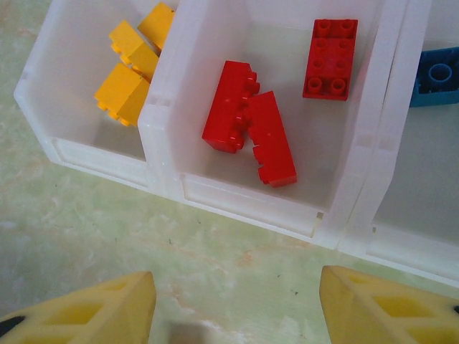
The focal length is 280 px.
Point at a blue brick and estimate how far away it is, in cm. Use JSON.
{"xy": [434, 86], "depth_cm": 18.4}
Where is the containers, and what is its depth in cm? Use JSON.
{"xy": [162, 108], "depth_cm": 16.7}
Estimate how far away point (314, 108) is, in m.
0.220
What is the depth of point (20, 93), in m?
0.202
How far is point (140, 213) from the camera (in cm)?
24.5
